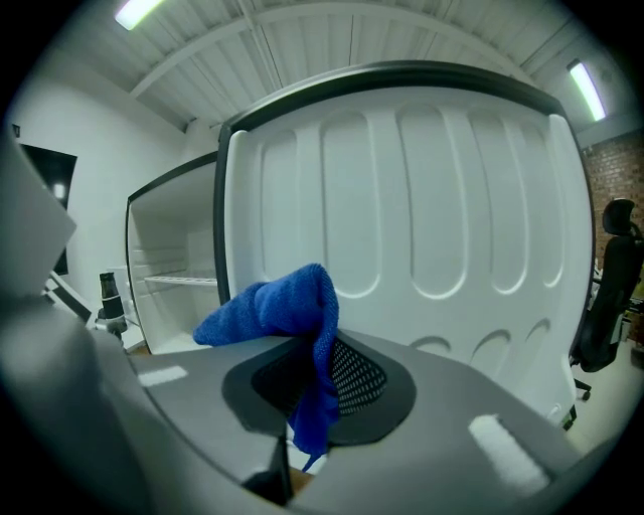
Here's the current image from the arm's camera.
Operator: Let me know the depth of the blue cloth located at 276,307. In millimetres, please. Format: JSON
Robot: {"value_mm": 91}
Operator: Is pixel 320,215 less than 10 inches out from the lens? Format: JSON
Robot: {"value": true}
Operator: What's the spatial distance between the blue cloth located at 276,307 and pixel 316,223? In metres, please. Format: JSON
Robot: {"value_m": 0.066}
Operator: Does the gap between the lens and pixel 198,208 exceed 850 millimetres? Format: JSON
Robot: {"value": false}
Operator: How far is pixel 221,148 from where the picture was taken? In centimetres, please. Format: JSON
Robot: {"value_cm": 12.8}
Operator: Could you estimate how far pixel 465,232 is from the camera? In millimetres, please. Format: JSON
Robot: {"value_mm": 80}
